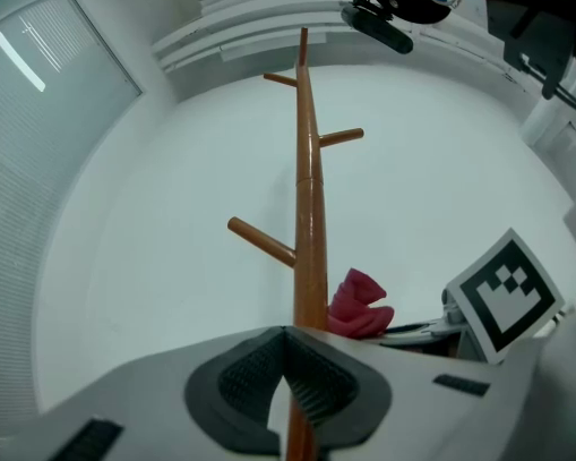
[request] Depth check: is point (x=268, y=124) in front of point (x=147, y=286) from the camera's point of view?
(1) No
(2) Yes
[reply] 1
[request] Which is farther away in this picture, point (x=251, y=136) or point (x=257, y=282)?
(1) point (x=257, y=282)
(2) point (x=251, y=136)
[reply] 2
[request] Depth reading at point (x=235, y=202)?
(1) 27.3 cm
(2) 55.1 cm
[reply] 2
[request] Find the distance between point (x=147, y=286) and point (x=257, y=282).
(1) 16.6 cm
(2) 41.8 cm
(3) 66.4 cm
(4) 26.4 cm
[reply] 2
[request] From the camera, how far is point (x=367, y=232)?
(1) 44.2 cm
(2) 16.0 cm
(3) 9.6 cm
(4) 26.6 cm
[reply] 1
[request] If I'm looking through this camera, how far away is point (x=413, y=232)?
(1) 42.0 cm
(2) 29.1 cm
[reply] 1
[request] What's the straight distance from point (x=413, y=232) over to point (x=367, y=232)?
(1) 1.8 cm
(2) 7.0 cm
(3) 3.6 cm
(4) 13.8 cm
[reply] 4
